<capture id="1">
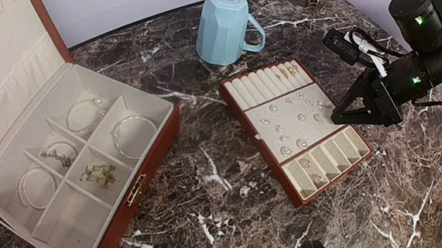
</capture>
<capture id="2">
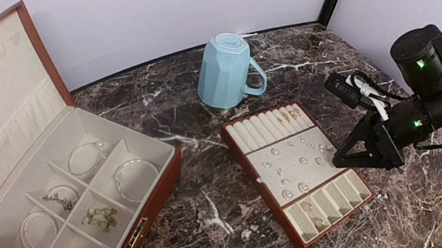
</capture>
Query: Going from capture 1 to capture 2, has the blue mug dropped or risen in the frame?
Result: Dropped.
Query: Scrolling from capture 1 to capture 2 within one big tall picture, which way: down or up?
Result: Up.
